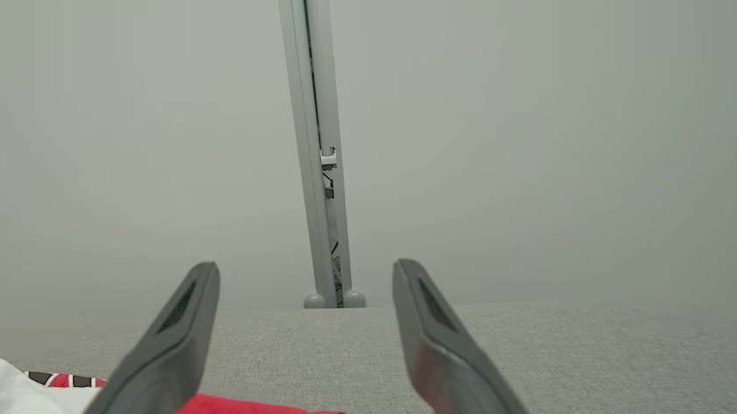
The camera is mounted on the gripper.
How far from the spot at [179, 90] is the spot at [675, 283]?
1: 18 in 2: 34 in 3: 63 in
2
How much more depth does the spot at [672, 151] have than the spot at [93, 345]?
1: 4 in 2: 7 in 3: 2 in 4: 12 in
4
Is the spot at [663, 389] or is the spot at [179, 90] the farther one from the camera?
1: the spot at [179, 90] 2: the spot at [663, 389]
1
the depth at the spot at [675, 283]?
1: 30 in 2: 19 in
1
